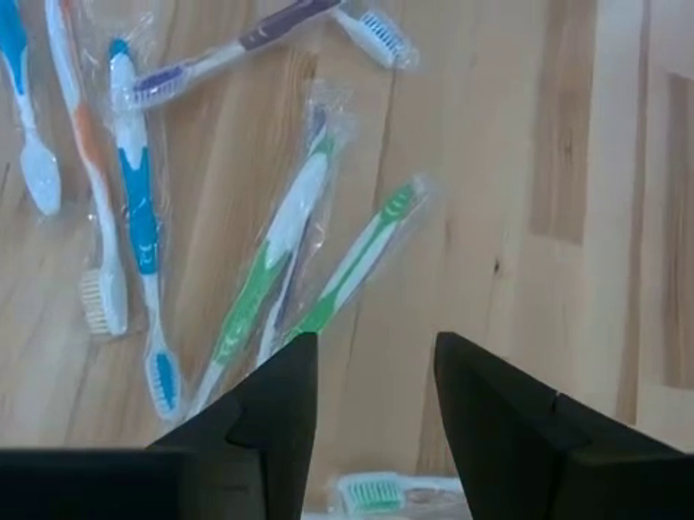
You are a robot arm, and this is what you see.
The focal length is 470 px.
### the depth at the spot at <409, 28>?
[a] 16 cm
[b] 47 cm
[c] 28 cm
[c]

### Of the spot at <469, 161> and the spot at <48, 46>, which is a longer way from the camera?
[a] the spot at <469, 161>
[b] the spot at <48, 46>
[a]

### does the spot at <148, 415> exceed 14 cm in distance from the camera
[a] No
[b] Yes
[b]

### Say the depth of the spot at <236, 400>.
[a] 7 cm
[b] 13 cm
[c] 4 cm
[a]

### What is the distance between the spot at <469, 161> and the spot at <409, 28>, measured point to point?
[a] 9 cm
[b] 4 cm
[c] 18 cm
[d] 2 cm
[a]

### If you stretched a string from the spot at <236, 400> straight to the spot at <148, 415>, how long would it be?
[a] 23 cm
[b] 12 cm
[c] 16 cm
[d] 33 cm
[c]

